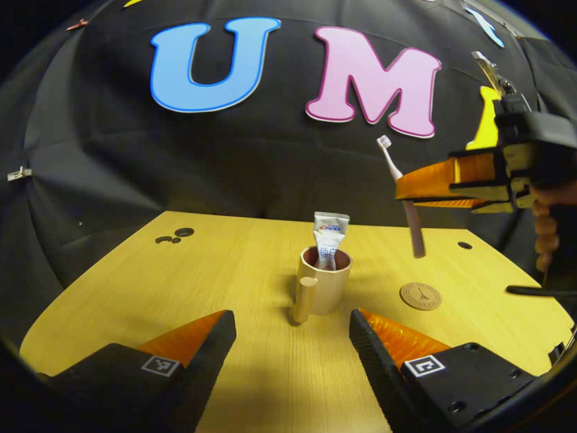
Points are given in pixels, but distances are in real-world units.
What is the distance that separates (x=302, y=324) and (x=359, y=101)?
1.696 feet

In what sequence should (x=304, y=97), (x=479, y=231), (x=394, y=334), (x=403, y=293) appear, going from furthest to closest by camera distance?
(x=479, y=231)
(x=304, y=97)
(x=403, y=293)
(x=394, y=334)

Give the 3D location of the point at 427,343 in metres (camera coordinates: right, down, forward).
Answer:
(0.072, 0.076, 0.082)

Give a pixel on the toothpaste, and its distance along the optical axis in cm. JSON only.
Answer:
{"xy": [330, 238], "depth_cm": 28.5}

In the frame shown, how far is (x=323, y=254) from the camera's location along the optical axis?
0.293 metres

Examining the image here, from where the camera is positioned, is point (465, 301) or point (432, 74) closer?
point (465, 301)

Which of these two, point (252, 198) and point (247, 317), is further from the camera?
point (252, 198)

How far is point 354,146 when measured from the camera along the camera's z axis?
0.499 meters

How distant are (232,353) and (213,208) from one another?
0.454m

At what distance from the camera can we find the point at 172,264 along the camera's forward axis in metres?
0.387

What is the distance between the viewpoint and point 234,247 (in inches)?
18.66

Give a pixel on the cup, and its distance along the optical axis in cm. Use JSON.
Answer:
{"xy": [326, 280], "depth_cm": 26.9}

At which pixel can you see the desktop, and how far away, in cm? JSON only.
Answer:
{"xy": [238, 266], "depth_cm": 40.8}

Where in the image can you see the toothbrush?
(415,230)

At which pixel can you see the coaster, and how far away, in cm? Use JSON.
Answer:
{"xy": [420, 296], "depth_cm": 33.5}

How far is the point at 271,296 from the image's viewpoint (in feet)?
1.102

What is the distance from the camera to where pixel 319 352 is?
0.765 ft

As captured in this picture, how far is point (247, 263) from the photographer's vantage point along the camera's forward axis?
0.422 m

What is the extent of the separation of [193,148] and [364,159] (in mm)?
424

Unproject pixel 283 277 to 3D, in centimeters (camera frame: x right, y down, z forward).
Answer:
(-0.9, 12.4, 38.8)

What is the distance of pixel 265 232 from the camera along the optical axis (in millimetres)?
548

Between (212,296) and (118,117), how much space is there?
0.560 metres
